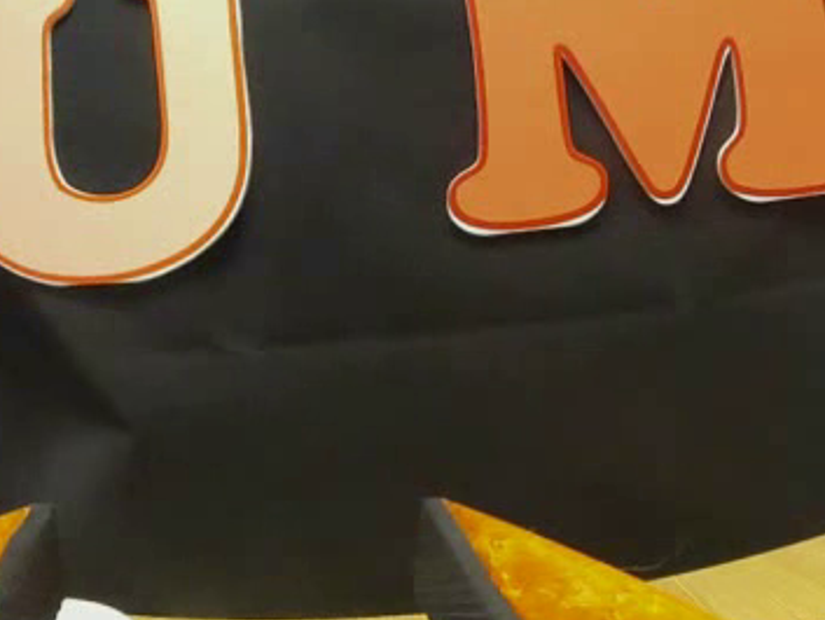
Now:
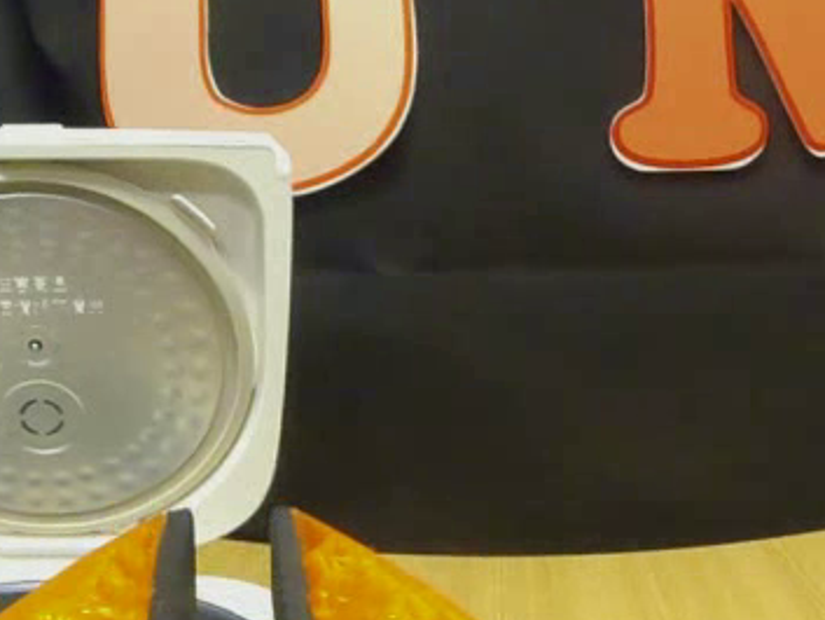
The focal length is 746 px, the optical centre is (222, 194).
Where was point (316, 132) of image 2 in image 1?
[157, 217]
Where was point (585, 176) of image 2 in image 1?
[426, 244]
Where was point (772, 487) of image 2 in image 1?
[662, 522]
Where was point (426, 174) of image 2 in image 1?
[269, 252]
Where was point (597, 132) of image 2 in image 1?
[434, 199]
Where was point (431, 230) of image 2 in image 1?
[278, 304]
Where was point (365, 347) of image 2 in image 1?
[226, 421]
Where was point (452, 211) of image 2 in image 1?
[297, 284]
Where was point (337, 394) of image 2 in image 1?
[205, 467]
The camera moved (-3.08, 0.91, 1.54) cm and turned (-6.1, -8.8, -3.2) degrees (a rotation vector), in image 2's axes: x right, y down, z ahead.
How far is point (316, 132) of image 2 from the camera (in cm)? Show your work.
In image 1: (157, 217)
Lens distortion: too large to triangulate
Depth by eye ≈ 57.1 cm
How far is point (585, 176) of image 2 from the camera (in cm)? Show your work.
In image 1: (426, 244)
Lens distortion: too large to triangulate
Depth by eye ≈ 49.1 cm
